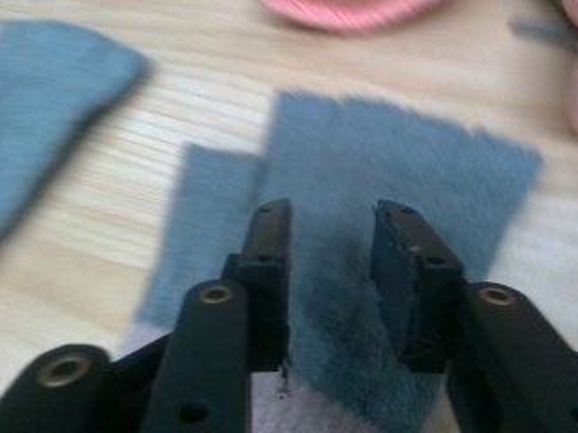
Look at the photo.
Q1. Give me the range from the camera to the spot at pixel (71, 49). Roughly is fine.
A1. 18 centimetres

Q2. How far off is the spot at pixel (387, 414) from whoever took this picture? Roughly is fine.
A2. 9 centimetres

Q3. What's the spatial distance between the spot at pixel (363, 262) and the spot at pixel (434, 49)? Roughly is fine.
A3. 11 centimetres

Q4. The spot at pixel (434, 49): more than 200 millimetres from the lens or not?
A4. No

